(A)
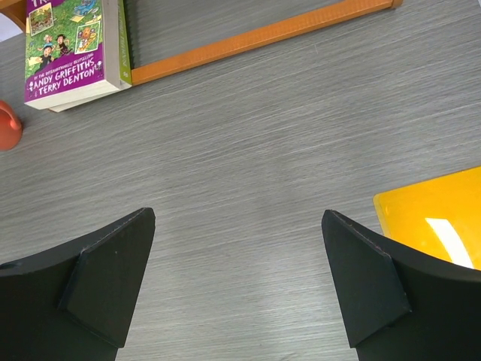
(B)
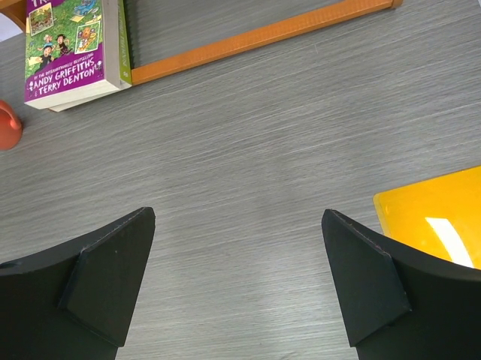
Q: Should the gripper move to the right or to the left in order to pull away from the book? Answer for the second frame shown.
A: Right
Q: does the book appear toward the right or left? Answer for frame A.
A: Left
